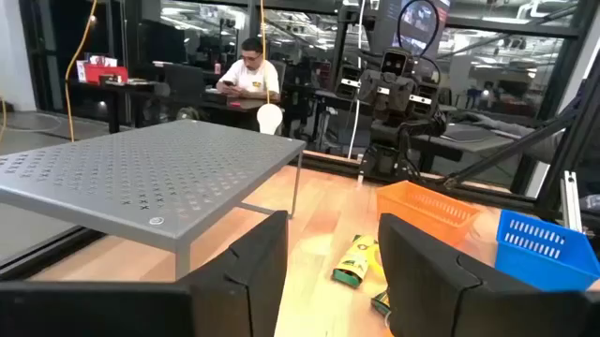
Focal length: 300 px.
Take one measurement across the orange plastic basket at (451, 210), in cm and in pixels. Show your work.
Physical span ≈ 15.8 cm
Edge pixels: (377, 192), (469, 228)
Span in pixels = √((469 - 377)² + (228 - 192)²) = 99 px
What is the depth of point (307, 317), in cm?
34.1
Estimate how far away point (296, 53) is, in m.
2.785
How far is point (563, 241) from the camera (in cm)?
47.5
